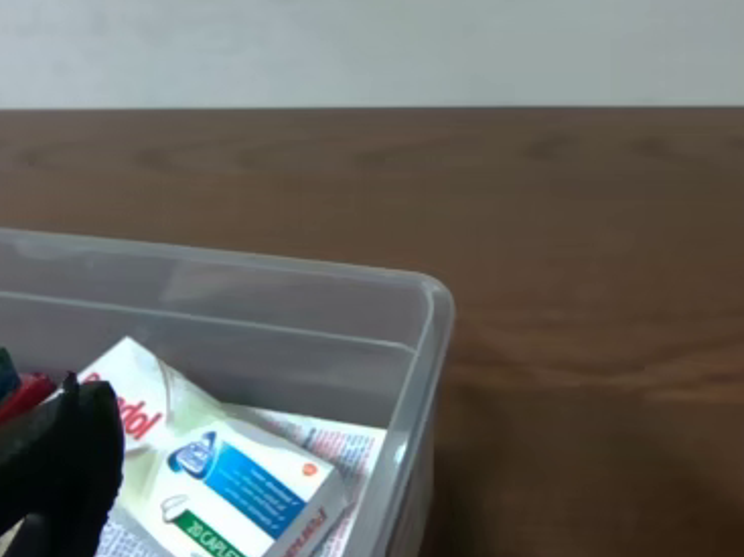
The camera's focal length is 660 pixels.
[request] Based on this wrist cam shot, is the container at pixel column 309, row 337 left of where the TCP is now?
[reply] yes
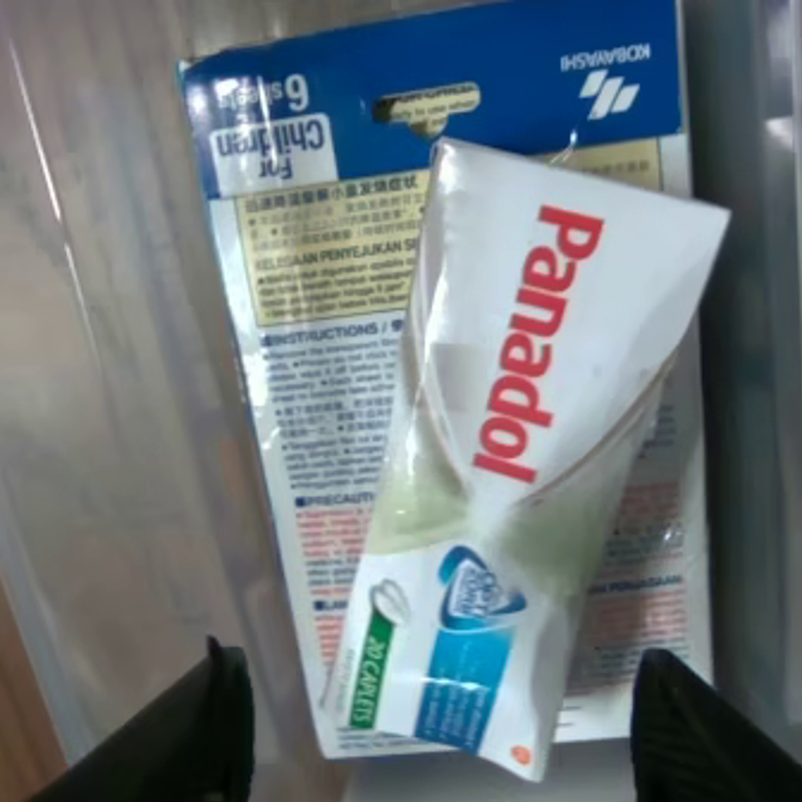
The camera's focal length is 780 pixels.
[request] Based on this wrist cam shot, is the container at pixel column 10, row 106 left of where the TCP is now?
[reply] yes
